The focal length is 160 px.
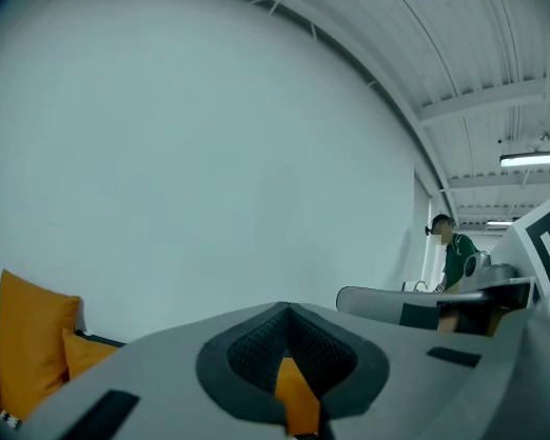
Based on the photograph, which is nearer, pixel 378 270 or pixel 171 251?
pixel 171 251

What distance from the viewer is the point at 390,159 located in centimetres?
109.7

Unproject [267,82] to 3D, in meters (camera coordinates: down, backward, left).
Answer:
(-0.644, -0.614, 0.046)

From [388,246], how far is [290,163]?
1026 mm

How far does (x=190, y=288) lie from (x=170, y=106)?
25.52 inches

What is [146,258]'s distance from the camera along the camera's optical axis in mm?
432

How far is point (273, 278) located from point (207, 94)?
78.5 centimetres

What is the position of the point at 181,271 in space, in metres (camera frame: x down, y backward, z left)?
(0.169, -0.481, 0.315)

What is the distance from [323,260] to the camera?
75.3cm

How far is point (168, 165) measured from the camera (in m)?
0.46

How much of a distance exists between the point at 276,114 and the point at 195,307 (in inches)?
33.41

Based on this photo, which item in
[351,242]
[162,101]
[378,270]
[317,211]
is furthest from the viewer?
[378,270]

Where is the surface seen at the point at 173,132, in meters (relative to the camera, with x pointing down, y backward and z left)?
(-0.303, -0.463, 0.352)

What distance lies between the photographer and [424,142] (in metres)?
1.32

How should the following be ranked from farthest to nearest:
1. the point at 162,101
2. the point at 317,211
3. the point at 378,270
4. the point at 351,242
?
the point at 378,270
the point at 351,242
the point at 317,211
the point at 162,101

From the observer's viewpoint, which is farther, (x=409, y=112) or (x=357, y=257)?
(x=409, y=112)

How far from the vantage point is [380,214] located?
39.53 inches

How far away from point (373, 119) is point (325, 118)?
0.60 m

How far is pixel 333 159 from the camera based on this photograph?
78.7 centimetres

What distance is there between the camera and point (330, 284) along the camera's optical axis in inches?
30.55

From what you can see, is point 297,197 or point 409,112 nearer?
point 297,197

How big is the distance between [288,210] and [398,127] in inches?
63.97

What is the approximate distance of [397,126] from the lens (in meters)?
1.23
